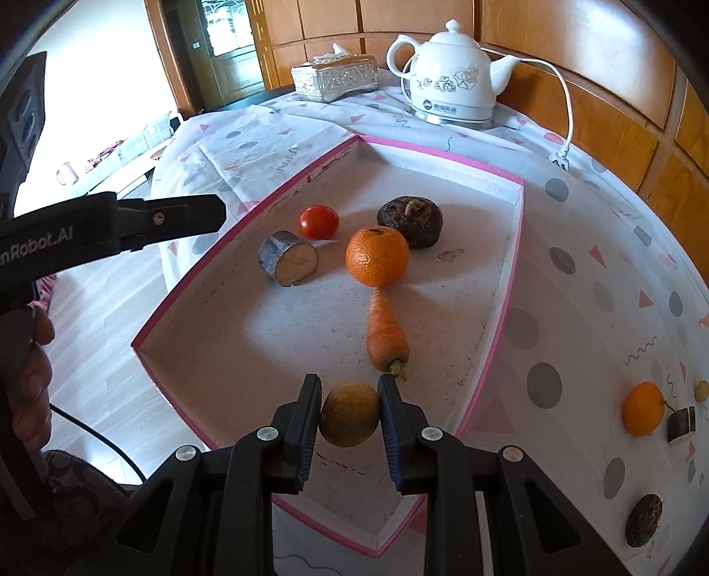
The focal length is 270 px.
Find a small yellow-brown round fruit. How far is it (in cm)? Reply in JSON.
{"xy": [349, 420], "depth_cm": 9.8}
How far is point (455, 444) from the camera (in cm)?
7.0
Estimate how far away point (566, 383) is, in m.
0.131
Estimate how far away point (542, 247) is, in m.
0.189
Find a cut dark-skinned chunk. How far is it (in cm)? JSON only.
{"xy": [289, 264], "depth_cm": 16.9}
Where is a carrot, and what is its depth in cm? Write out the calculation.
Position in the image: (385, 334)
Edge pixels: (365, 337), (399, 324)
Span in the image = √((399 - 365)² + (337 - 324)²) = 36 px
Actual span ≈ 1.9 cm
Distance = focal length × actual span / span in the image = 270 × 1.9 / 36 = 14.2 cm
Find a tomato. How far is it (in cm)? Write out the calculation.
Position in the image: (318, 221)
Edge pixels: (298, 223), (339, 223)
Span in the image = 339 - 298 = 41 px
Actual span ≈ 3.1 cm
Distance = focal length × actual span / span in the image = 270 × 3.1 / 41 = 20.4 cm
